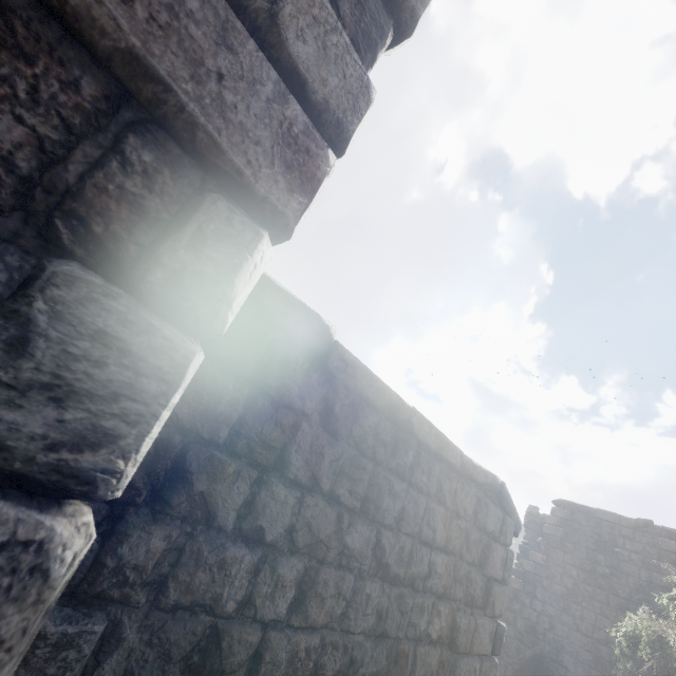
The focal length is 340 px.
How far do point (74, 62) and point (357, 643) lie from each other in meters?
3.73

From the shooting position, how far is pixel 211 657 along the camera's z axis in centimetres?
193

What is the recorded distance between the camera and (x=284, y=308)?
2.32m

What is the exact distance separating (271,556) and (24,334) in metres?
2.18

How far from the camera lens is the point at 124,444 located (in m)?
0.69

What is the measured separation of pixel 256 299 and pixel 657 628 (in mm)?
12636

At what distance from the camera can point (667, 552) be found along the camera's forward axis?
12477 millimetres

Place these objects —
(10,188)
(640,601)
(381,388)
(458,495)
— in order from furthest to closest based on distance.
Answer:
(640,601) → (458,495) → (381,388) → (10,188)

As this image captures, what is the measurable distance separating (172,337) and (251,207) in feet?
1.39

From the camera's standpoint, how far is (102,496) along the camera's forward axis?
671mm

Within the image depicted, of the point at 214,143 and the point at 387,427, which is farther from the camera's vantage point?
the point at 387,427

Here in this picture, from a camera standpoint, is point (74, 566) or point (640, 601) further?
point (640, 601)

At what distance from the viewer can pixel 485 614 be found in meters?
4.31

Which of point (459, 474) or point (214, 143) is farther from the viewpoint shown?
point (459, 474)

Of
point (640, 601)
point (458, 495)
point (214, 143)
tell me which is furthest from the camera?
point (640, 601)

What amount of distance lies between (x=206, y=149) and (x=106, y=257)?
1.18 ft

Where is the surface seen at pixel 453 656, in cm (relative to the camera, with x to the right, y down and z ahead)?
(129, 355, 376)

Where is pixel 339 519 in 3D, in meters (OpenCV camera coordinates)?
(0.01, 1.42, 2.66)

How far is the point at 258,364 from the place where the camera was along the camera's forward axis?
2.21 metres

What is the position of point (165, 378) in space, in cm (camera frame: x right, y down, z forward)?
(-38, 9, 75)

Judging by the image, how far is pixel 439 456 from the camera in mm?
3697

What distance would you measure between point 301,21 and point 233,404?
71.3 inches

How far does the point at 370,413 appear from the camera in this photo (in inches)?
116
